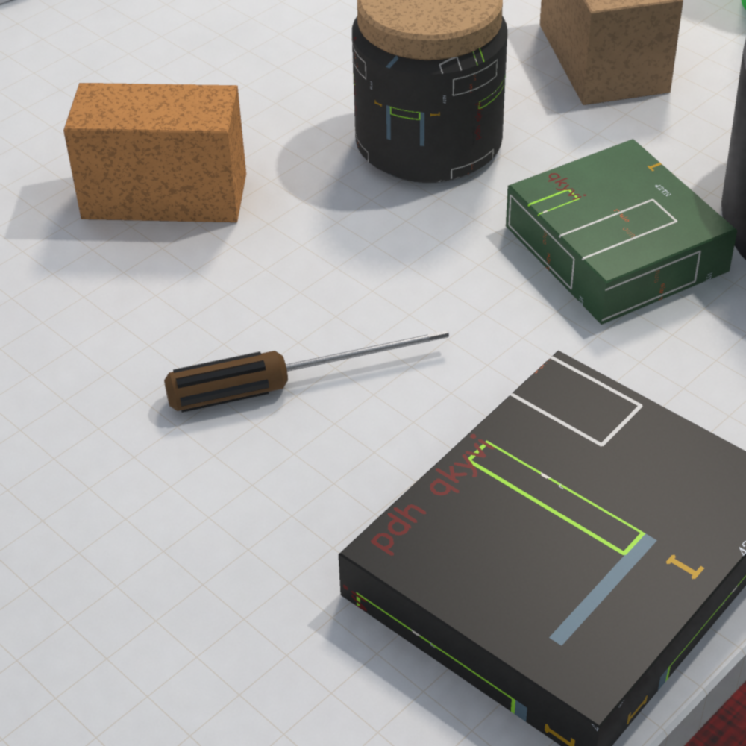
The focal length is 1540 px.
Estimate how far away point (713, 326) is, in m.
0.758
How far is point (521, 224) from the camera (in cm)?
79.6
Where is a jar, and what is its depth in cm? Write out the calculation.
Position in the image: (429, 86)
Edges: (353, 91), (504, 91)
Apparent size = 504 - 353 = 151 px
Physical size: about 8.0 cm
Distance from the camera = focal length * physical size / apparent size = 1540 * 8.0 / 151 = 81.6 cm
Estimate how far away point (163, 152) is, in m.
0.790
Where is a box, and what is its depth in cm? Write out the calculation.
Position in the image: (157, 151)
Edges: (67, 151), (243, 153)
Apparent size = sqrt((243 - 67)^2 + (153 - 151)^2) = 176 px
Physical size: about 9.3 cm
Distance from the camera = focal length * physical size / apparent size = 1540 * 9.3 / 176 = 81.4 cm
